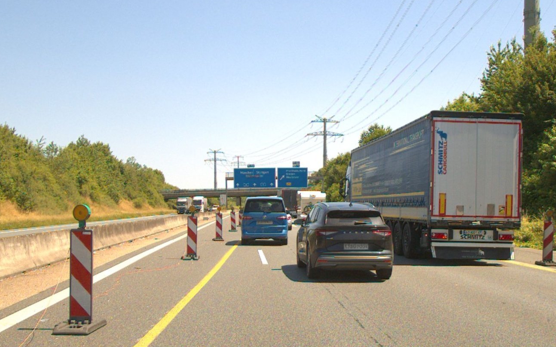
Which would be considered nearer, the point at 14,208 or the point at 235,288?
the point at 235,288

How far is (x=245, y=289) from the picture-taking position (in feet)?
42.1

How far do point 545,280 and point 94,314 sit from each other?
9.91 meters

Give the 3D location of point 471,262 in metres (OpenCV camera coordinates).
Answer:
(5.42, 2.37, 19.14)

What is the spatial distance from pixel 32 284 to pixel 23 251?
3324mm

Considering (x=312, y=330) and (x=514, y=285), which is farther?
(x=514, y=285)

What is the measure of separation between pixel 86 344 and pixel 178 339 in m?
1.04

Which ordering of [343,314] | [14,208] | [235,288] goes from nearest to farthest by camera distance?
[343,314], [235,288], [14,208]

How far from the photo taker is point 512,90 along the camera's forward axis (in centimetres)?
4712

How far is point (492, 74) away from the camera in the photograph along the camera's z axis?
5756 cm

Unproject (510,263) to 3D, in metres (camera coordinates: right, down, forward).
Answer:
(6.50, 2.39, 19.12)

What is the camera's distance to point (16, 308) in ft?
33.3

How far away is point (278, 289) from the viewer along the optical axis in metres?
12.8

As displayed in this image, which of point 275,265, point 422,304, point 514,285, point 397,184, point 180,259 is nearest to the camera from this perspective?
point 422,304

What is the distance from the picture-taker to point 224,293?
476 inches

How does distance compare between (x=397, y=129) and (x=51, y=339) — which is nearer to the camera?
(x=51, y=339)

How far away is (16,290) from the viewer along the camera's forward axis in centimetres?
1238

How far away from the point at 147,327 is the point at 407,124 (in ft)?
47.9

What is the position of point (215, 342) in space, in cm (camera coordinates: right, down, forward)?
(-69, 179, 769)

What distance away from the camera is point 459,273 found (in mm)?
15963

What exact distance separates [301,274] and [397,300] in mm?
4735

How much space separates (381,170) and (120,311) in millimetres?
16821

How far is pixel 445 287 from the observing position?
12.9m
